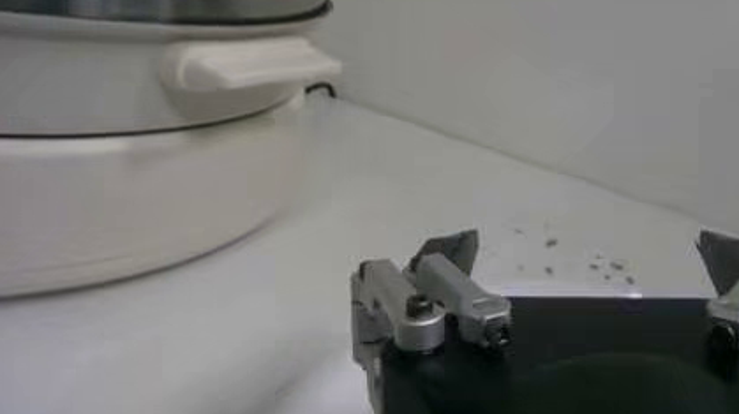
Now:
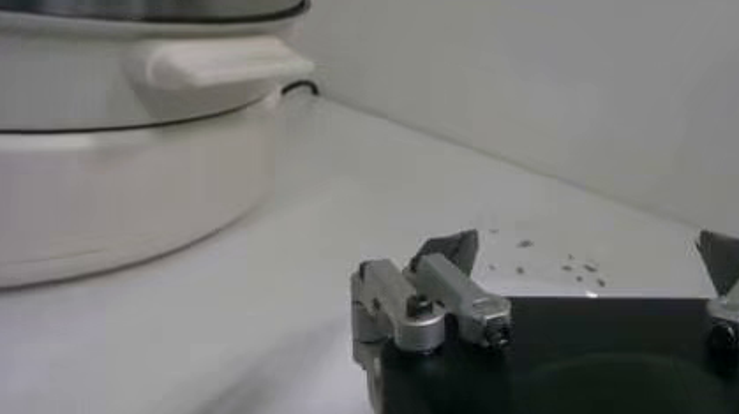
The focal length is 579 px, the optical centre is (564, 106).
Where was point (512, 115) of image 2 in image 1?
[532, 113]
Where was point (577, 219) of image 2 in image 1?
[602, 218]
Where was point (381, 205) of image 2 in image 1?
[406, 206]
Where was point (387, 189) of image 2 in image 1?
[410, 190]
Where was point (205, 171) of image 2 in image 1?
[233, 175]
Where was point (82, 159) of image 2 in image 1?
[112, 164]
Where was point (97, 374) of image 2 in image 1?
[133, 381]
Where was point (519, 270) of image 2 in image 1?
[547, 269]
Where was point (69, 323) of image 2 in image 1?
[103, 329]
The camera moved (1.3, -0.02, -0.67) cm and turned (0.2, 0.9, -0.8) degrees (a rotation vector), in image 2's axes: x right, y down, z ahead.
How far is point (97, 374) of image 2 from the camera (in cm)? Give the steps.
In image 1: (133, 381)
Lens distortion: small
Corrected for the turn = (133, 381) rotated by (-0.2, -0.9, 0.8) degrees = (114, 381)
Shift in x = 114 - 97 = 17 px
Pixels from centre = 114 - 564 = -450 px
Depth = (focal length * move right - pixels from centre * move ahead) / shift = (579 * 1.3 - (-450) * (-0.67)) / 17 = (752.7 - 301.5) / 17 = 451.2 / 17 = 26.5 cm
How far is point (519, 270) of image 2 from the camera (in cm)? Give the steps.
In image 1: (547, 269)
Lens distortion: small
Corrected for the turn = (547, 269) rotated by (-0.2, -0.9, 0.8) degrees = (536, 271)
Shift in x = 536 - 519 = 17 px
Pixels from centre = 536 - 564 = -28 px
Depth = (focal length * move right - pixels from centre * move ahead) / shift = (579 * 1.3 - (-28) * (-0.67)) / 17 = (752.7 - 18.76) / 17 = 733.94 / 17 = 43.2 cm
